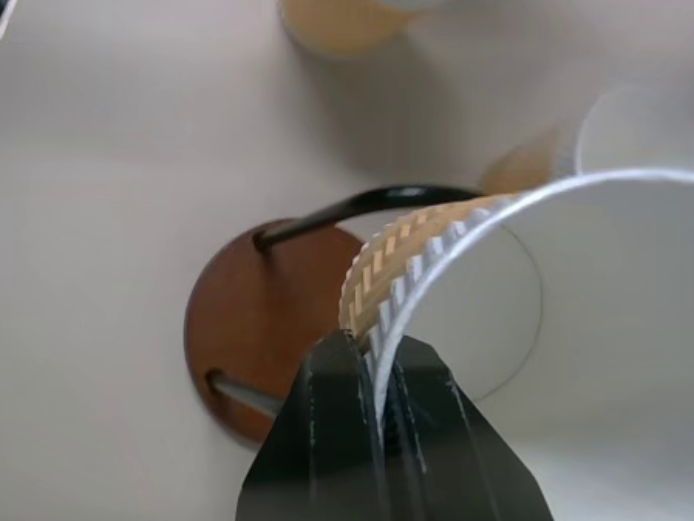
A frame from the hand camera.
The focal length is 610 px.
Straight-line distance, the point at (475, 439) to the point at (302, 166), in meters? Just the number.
0.243
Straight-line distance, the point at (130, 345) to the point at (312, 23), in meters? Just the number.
0.161
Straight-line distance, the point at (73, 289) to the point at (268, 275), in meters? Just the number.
0.084
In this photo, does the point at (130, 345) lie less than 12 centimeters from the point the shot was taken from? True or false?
false
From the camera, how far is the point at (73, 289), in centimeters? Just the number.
24.8
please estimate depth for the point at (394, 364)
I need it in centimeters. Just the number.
7.6
